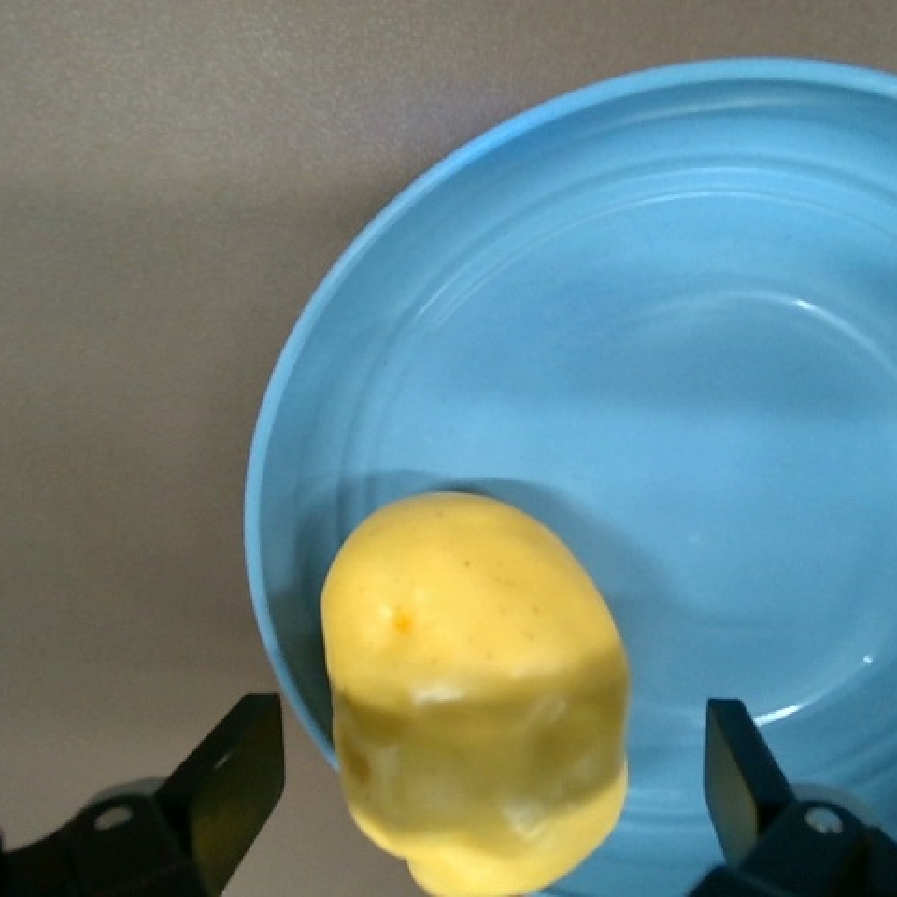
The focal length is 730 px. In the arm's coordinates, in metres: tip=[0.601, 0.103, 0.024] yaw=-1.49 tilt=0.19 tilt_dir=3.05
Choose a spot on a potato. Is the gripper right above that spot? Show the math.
Potato: pixel (473, 688)
Going straight down, the gripper lands at: (500, 714)
Offset right in the image ~ -0.002 m
Offset up in the image ~ 0.024 m
Image right, in the arm's axes = (cos(yaw), sin(yaw)) = (cos(-1.49), sin(-1.49)) = (0.081, -0.997)
Image up, in the arm's axes = (-sin(yaw), cos(yaw)) = (0.997, 0.081)
Move = offset right * image right + offset up * image up = -0.002 * (0.081, -0.997) + 0.024 * (0.997, 0.081) = (0.024, 0.004) m
Target = tip + move = (0.601, 0.103) + (0.024, 0.004) = (0.625, 0.107) m
Distance to move = sqrt(0.024**2 + 0.004**2) = 0.024 m
Lined up (within 0.02 m)? 0.024 >= 0.02, so no
